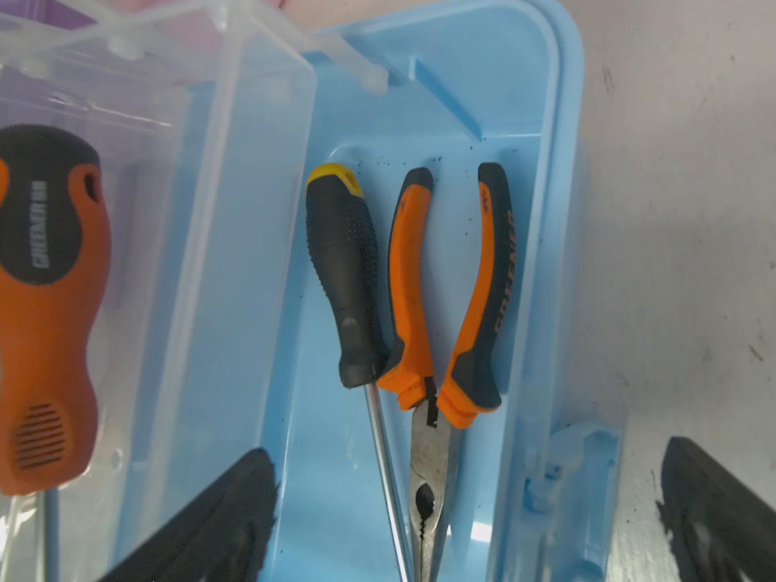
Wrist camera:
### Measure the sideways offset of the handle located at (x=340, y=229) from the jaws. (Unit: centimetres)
Left: 4.3cm.

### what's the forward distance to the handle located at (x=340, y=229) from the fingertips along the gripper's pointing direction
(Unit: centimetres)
9.9cm.

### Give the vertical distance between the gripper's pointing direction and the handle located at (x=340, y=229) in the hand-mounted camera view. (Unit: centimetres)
Up: 1.0cm.

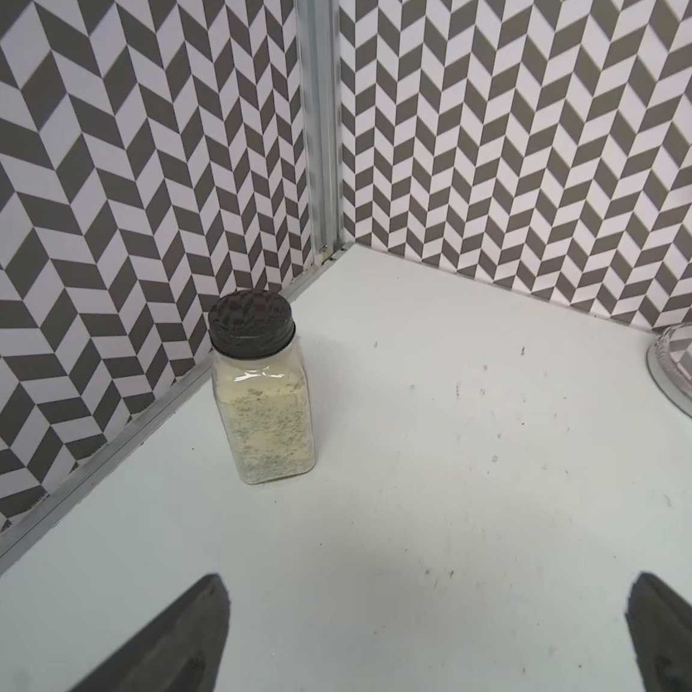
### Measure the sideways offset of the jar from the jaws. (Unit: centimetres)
Left: 8.1cm.

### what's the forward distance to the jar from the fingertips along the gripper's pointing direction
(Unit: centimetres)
13.8cm.

